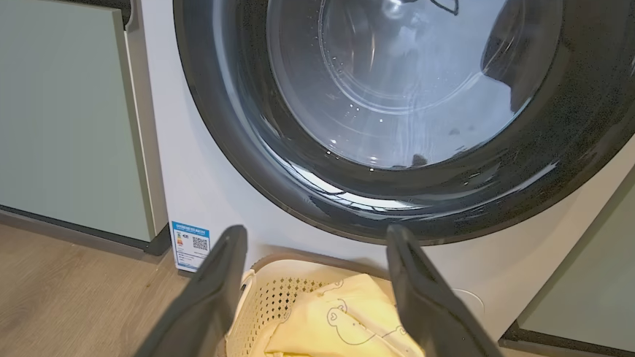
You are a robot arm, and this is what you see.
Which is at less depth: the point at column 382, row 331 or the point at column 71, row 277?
The point at column 382, row 331.
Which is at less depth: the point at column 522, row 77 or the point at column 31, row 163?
The point at column 522, row 77.
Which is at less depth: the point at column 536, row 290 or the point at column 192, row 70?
The point at column 192, row 70.
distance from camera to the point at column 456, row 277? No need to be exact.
55 centimetres.
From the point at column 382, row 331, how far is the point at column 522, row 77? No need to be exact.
35 centimetres.
